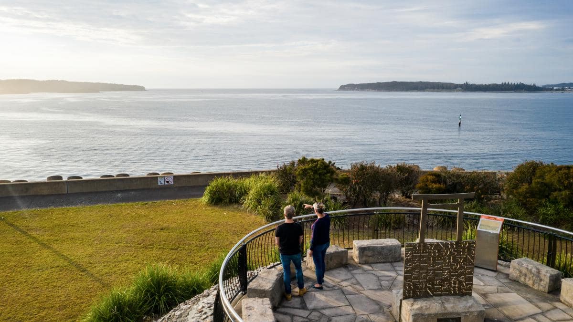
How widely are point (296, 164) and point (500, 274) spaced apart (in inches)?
464

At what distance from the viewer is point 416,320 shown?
238 inches

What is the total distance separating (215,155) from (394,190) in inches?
1389

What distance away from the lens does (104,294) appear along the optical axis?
9.43 metres

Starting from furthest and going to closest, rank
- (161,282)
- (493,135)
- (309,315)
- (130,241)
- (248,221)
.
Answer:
(493,135) > (248,221) > (130,241) > (161,282) > (309,315)

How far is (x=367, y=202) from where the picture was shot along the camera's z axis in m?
17.4

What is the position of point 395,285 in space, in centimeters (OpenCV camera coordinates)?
(201, 230, 772)

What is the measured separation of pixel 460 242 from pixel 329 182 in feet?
34.4

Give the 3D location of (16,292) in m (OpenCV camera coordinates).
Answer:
(-6.08, 2.96, 9.46)

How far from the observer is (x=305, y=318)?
6.57m

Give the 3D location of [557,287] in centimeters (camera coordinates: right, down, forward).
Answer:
(486, 228, 753)

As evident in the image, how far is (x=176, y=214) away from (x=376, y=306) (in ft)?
34.6

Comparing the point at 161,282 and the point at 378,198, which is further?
the point at 378,198

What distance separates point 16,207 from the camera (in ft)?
55.6

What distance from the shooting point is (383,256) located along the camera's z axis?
8.80m

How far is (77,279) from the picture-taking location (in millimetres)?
10180

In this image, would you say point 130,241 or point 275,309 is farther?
point 130,241

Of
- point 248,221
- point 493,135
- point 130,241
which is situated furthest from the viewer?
point 493,135

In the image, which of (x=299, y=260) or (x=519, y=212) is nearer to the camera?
(x=299, y=260)

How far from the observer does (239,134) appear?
7062cm

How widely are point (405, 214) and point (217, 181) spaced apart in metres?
7.84

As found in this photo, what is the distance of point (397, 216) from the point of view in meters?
14.5

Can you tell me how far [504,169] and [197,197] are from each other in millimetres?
37584
